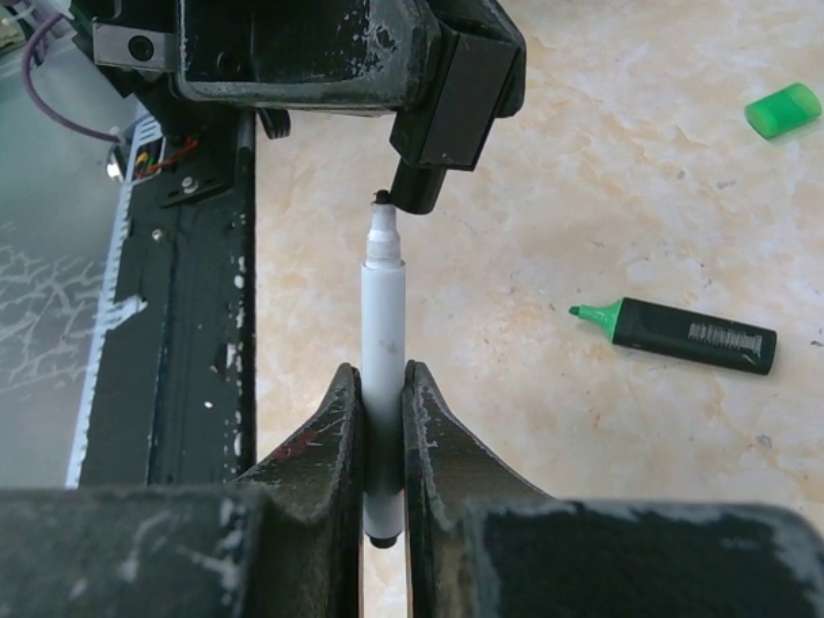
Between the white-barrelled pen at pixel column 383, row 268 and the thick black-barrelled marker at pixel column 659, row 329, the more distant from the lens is the thick black-barrelled marker.
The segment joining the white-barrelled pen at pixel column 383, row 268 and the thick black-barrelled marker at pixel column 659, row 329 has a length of 0.23 metres.
